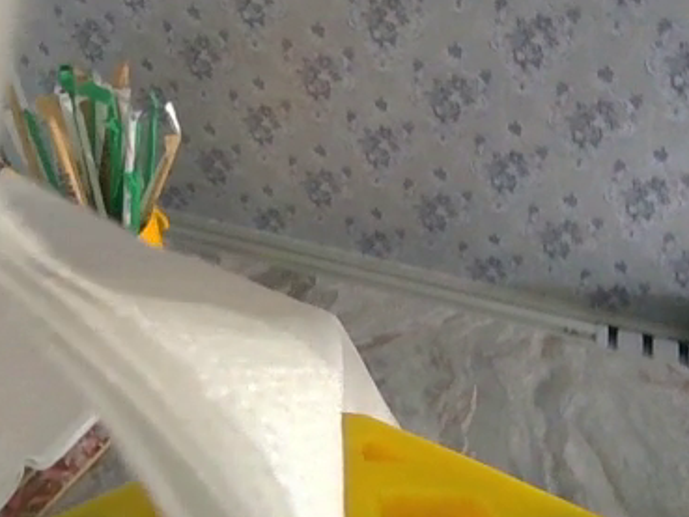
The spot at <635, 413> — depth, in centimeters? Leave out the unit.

59.9

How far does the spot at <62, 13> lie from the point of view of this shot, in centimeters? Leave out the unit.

66.9

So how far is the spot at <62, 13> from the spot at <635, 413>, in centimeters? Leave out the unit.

61.5

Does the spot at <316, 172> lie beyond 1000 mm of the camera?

Nope

